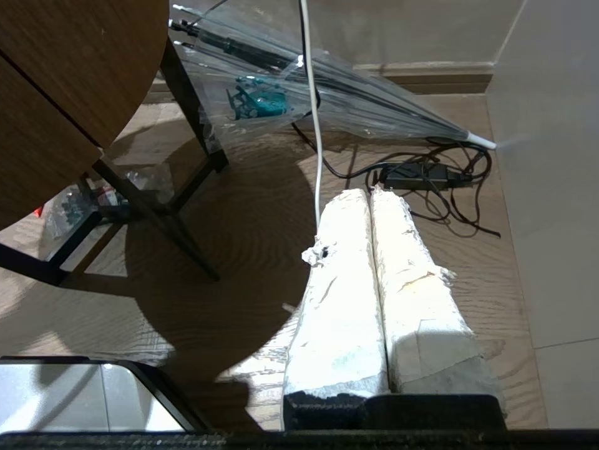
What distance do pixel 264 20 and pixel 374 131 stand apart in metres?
0.257

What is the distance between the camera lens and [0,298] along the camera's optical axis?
730 millimetres

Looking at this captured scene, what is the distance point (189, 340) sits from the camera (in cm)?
68.8

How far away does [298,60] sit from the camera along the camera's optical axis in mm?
667

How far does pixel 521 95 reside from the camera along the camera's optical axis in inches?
25.73

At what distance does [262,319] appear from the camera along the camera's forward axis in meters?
0.696

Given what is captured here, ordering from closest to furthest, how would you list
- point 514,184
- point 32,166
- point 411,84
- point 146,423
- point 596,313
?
point 32,166, point 146,423, point 596,313, point 514,184, point 411,84

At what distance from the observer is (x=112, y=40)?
27.2 cm

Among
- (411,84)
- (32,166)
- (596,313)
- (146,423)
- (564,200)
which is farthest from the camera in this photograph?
(411,84)

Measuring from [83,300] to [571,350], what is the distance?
77.2 centimetres

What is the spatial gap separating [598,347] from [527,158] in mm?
317

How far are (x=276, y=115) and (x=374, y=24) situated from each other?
0.749 feet

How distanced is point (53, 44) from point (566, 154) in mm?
576

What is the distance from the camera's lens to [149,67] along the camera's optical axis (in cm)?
31.7

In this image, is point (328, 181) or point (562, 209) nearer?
point (562, 209)

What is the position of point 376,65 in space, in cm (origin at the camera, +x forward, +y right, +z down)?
(74.9, 14.6, -30.1)

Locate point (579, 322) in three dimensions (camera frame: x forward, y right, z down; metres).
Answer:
(0.497, 0.371, 0.129)

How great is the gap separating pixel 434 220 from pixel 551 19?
35.6cm

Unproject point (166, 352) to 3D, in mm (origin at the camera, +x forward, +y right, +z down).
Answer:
(683, -219, 211)

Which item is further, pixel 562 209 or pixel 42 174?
pixel 562 209

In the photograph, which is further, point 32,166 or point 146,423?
point 146,423

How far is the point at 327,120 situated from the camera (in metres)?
0.708

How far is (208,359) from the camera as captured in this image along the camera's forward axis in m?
0.682
